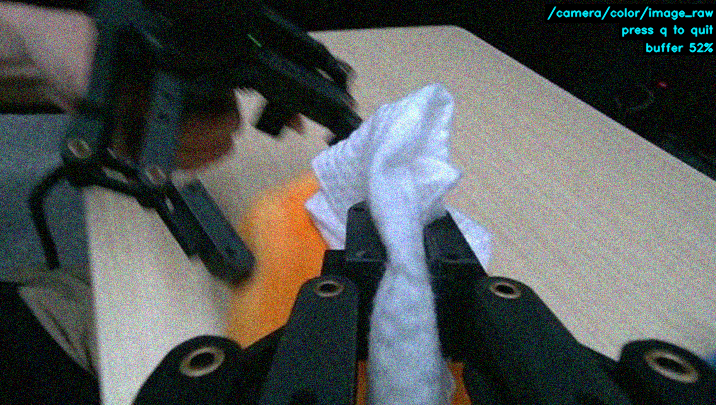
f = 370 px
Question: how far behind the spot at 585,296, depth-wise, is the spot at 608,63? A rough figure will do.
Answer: 115 cm.

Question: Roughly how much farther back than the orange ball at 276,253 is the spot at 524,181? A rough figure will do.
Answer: 25 cm.

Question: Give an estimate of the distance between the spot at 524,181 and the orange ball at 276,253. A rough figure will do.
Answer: 32 cm.

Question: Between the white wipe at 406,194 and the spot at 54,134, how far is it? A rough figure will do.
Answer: 161 cm.

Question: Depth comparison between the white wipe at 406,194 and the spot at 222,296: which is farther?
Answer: The spot at 222,296.

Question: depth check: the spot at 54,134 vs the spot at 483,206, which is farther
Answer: The spot at 54,134.

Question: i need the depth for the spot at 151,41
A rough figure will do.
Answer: 14 cm.

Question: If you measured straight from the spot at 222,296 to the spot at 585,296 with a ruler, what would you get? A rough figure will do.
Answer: 26 cm.

